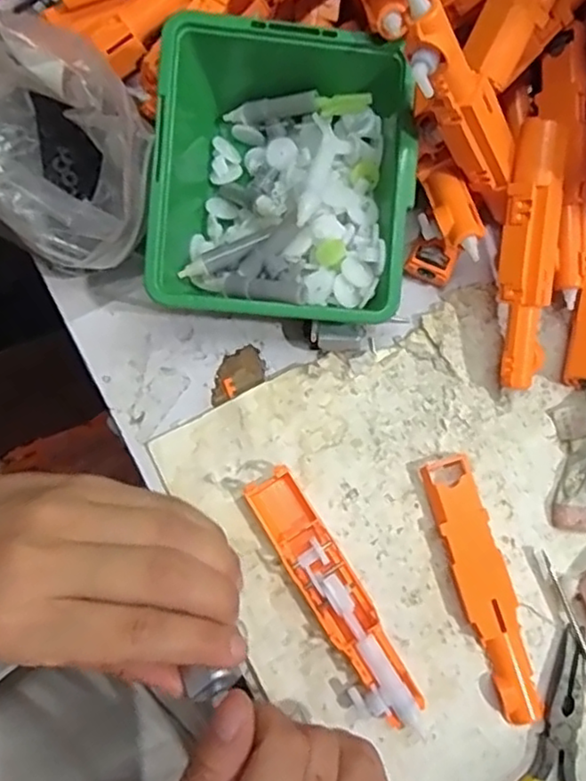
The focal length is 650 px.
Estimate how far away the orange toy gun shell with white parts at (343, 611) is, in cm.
29.0
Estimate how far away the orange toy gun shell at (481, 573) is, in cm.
29.6
